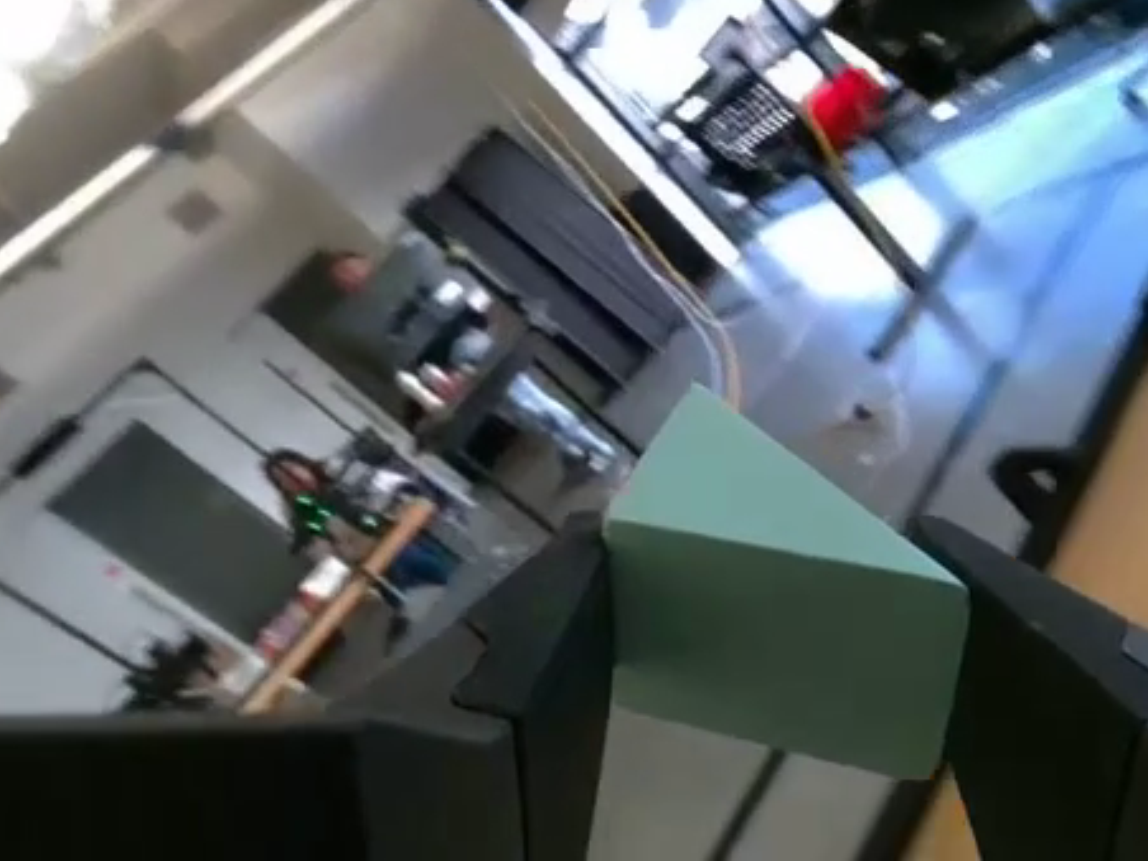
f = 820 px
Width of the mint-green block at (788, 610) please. The span of the mint-green block at (788, 610) from edge to edge is 1.6in.
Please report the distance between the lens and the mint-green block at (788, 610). The range from the camera to the mint-green block at (788, 610) is 3.5in.
